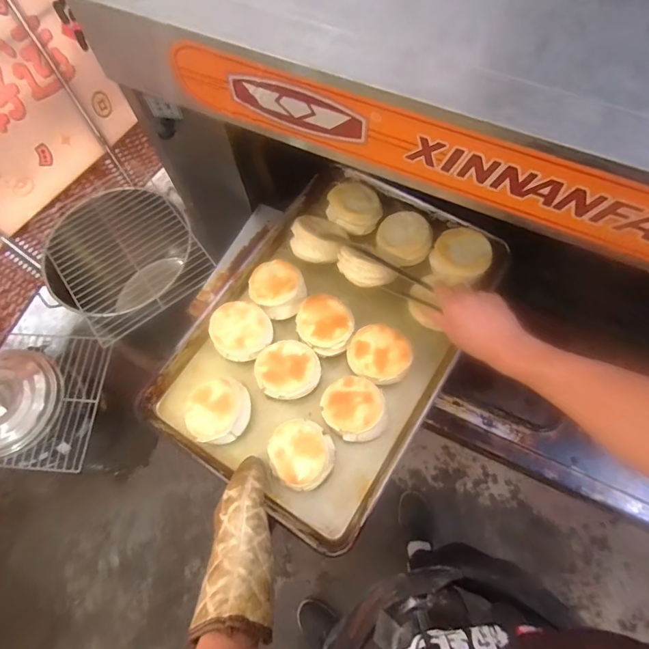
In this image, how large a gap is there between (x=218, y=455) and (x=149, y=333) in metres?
1.05

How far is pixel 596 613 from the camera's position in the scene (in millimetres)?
1349

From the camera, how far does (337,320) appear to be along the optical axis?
710mm

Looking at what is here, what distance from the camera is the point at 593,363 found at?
476mm

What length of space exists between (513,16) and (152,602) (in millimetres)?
1769

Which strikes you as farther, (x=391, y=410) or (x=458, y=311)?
(x=391, y=410)

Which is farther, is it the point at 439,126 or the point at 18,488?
the point at 18,488

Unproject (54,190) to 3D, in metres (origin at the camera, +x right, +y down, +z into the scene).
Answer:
(-1.034, -0.515, 1.650)

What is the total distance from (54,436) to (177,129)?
3.474ft

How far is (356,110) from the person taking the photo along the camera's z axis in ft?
1.59

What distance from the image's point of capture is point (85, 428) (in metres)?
1.34

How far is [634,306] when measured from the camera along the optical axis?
785 mm

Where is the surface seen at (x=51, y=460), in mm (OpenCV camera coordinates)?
(-813, 404, 1281)

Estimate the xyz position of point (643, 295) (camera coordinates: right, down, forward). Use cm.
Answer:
(56.5, -5.1, 76.3)

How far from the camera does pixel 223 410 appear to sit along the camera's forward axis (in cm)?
65.9

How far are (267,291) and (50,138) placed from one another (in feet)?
4.31

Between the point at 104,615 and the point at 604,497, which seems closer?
the point at 604,497

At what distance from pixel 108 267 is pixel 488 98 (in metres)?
1.33

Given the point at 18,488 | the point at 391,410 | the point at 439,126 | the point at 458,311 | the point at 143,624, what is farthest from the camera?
the point at 18,488

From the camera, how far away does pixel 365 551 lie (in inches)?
55.33

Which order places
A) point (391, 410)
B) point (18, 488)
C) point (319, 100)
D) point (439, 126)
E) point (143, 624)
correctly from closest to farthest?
point (439, 126), point (319, 100), point (391, 410), point (143, 624), point (18, 488)

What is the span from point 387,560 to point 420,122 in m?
1.34

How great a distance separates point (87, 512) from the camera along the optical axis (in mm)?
1583
